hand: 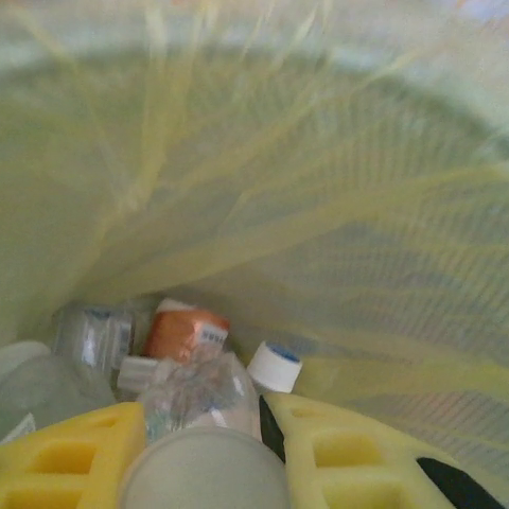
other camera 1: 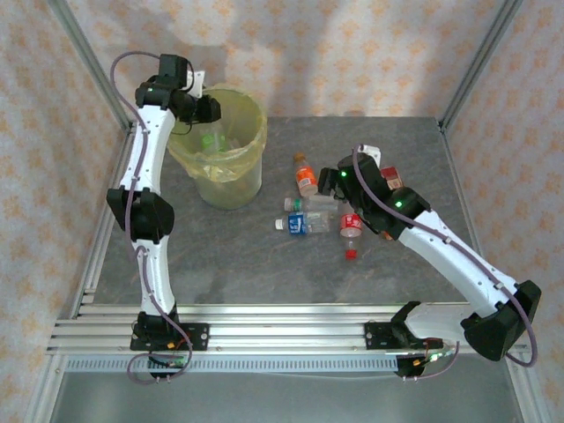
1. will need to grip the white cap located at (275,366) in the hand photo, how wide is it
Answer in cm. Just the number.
3.0
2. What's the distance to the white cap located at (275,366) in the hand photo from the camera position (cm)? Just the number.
26.5
